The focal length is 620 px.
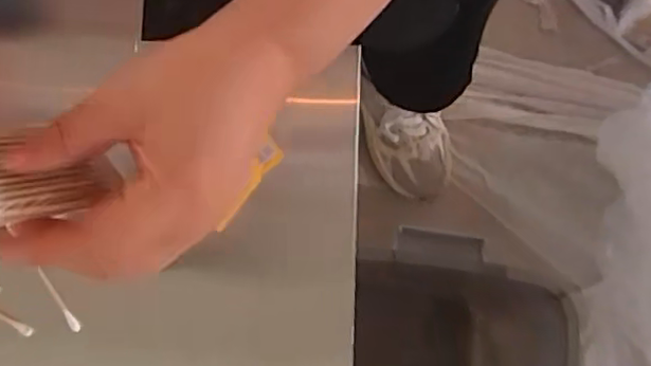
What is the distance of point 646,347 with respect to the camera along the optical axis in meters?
0.82

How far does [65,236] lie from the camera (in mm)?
227

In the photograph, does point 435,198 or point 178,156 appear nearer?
point 178,156

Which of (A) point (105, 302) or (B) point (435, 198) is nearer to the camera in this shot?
(A) point (105, 302)

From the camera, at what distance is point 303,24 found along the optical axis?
0.855 ft

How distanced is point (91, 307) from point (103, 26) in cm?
17.5

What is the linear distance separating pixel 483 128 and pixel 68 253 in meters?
0.69

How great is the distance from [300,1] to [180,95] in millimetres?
65

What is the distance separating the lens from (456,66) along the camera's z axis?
59.3 centimetres

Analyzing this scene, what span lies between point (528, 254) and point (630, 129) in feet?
0.60

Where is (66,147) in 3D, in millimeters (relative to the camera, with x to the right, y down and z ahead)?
(-105, -14, 239)

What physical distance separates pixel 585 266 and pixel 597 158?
0.13 m

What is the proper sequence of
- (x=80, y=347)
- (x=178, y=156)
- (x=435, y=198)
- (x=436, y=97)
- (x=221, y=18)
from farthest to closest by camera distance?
(x=435, y=198)
(x=436, y=97)
(x=80, y=347)
(x=221, y=18)
(x=178, y=156)

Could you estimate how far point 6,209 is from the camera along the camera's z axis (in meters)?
0.23

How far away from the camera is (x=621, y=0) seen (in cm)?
87.7

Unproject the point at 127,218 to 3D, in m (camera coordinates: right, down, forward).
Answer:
(-0.075, 0.013, 0.227)

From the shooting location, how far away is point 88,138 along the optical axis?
9.44 inches

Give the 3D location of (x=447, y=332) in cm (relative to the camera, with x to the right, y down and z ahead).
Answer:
(14.6, 18.6, 83.9)

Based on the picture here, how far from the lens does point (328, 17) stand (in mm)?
268

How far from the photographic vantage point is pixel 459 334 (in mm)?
828

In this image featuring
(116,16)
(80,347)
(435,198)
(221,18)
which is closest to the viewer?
(221,18)

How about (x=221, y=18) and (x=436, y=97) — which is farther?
(x=436, y=97)
